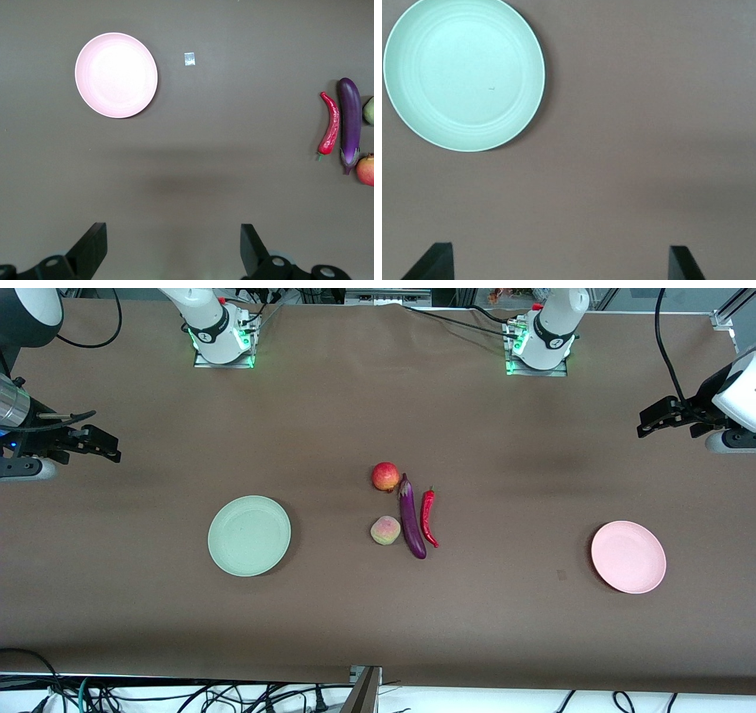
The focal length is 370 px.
Question: offset fingertips→the green plate at [464, 70], gripper frame, all three axes
1. right by 6.5 inches, up by 3.5 inches and forward by 15.0 inches 2. left by 6.5 inches, up by 3.5 inches and forward by 15.0 inches 3. left by 6.5 inches, down by 3.5 inches and forward by 15.0 inches 4. right by 6.5 inches, down by 3.5 inches and forward by 15.0 inches
Answer: 2

